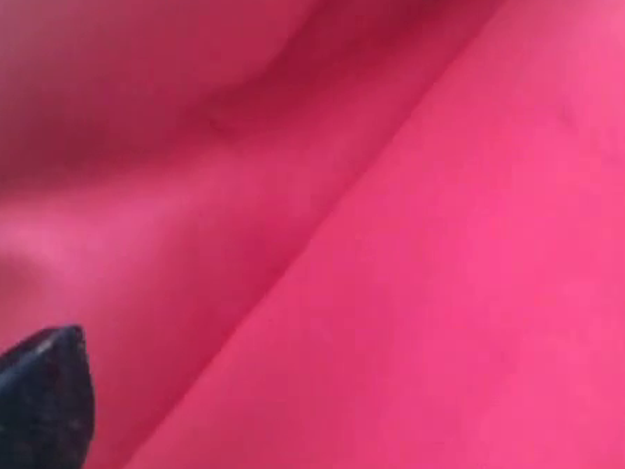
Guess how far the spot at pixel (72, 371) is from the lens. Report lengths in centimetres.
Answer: 11.2
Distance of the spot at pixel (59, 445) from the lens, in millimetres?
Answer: 110
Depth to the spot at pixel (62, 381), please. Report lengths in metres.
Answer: 0.108
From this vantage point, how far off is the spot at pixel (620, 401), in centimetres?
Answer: 11.3
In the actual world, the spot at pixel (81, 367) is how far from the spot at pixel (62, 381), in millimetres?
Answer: 8
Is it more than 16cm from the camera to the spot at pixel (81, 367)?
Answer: no
